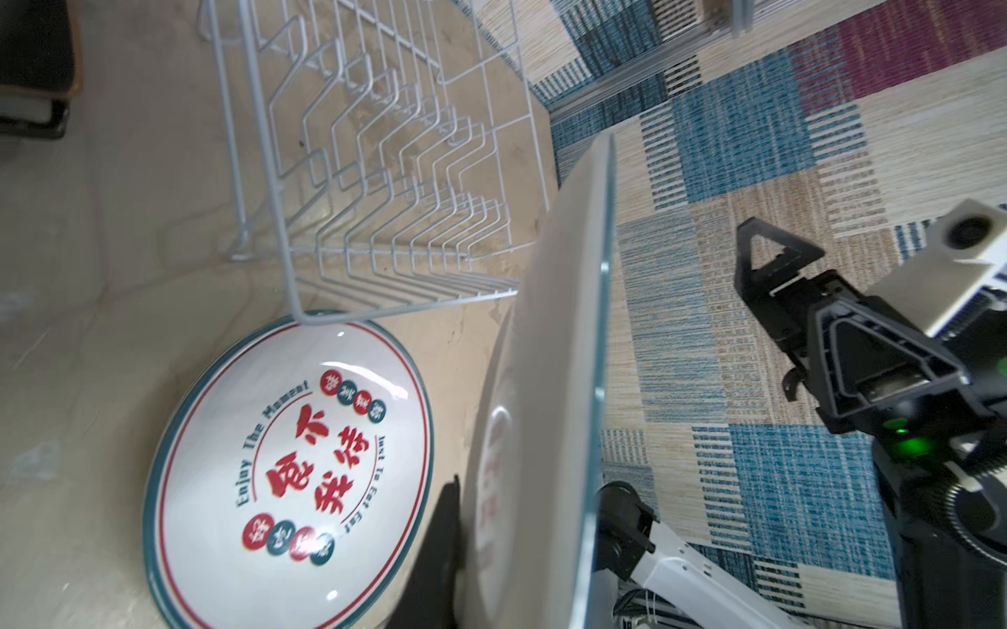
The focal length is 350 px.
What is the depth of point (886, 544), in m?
0.532
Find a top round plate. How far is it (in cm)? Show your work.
Location: (288, 486)
Edges: (151, 471), (430, 474)
Apparent span = √((430 − 151)² + (474 − 471)²) = 279 px
Real span ≈ 19.8 cm
Depth = focal length × real span / apparent span = 350 × 19.8 / 279 = 24.8 cm
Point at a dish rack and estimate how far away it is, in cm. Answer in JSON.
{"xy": [383, 138], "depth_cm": 37.1}
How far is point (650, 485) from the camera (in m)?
0.726
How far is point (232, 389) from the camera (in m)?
0.218
